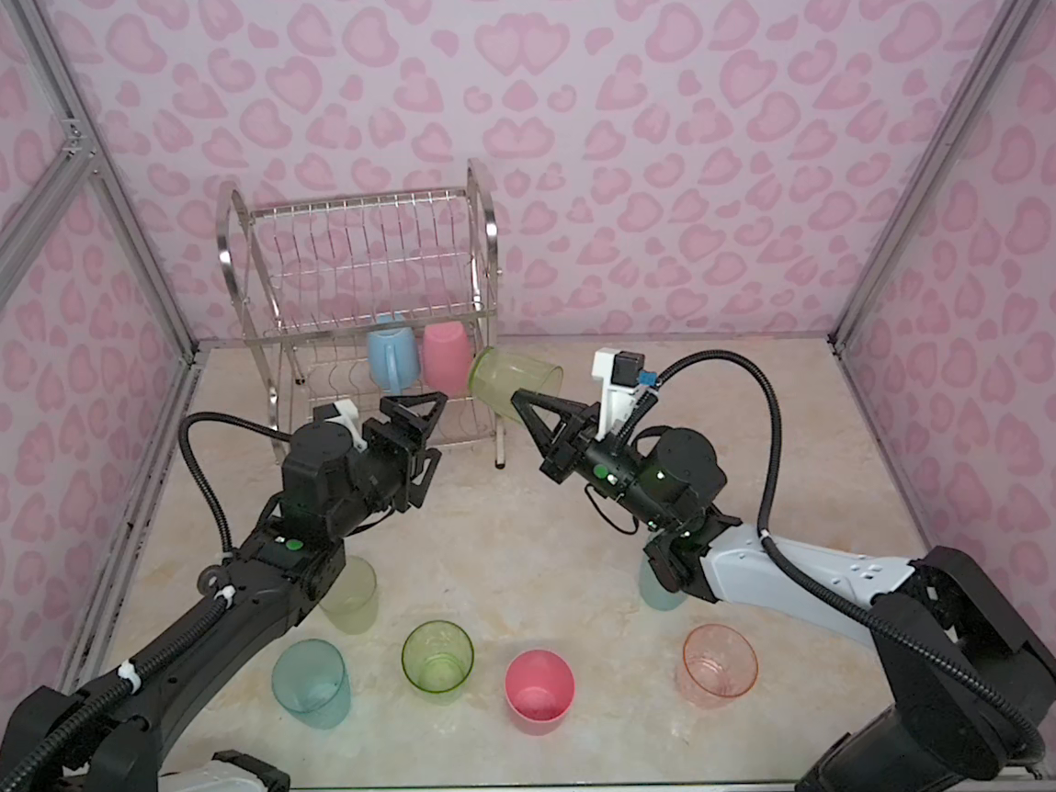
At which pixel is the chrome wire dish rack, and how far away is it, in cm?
(399, 266), 117.3 cm
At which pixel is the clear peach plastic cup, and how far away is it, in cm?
(717, 664), 85.8 cm
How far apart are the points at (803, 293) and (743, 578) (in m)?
0.758
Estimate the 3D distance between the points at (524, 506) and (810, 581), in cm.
51.1
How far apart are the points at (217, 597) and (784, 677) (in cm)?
69.3
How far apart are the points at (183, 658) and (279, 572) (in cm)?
11.4
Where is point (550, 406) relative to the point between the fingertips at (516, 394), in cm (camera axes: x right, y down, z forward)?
3.5, 1.3, -2.9
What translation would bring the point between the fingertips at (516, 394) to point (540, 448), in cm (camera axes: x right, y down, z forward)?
2.5, 5.9, -1.9
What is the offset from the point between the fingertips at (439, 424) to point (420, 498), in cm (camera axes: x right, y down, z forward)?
-2.0, 8.4, -2.8
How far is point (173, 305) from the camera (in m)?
1.184
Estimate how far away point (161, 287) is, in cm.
114.0
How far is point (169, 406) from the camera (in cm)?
119.9
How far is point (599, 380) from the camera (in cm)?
69.7
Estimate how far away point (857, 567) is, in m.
0.529
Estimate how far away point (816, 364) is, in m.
1.210
